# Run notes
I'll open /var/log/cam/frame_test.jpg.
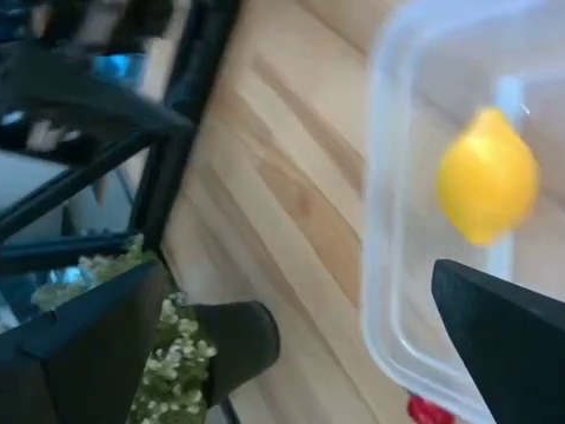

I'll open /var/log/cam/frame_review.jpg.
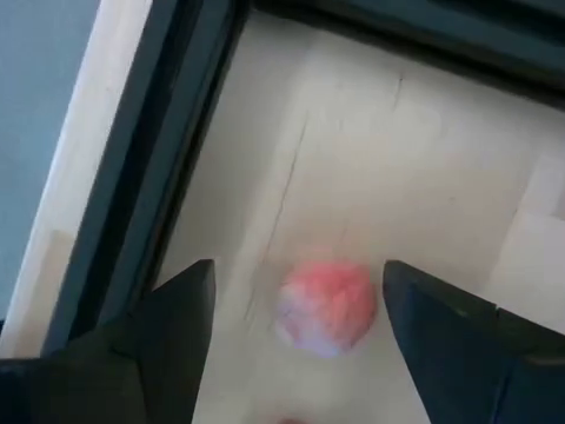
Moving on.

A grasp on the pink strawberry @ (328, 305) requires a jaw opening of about 0.030 m.
